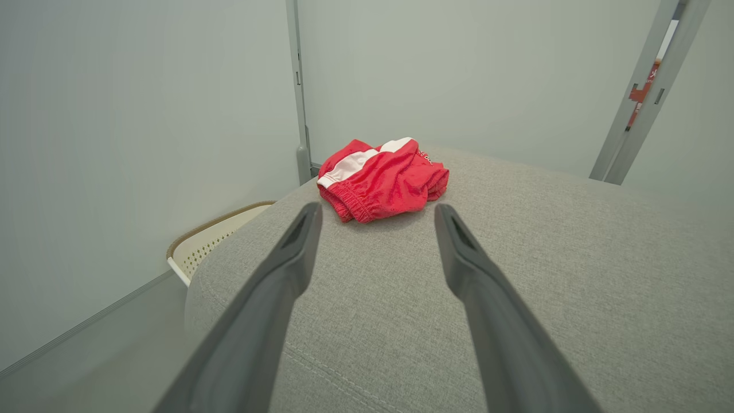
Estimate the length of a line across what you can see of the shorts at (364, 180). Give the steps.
Real size: about 18.1 cm
Edges: (319, 191), (441, 162)
Size in pixels = sqrt((441 - 319)^2 + (191 - 162)^2) = 125 px
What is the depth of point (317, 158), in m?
1.20
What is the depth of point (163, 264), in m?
0.66
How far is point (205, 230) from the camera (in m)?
0.72
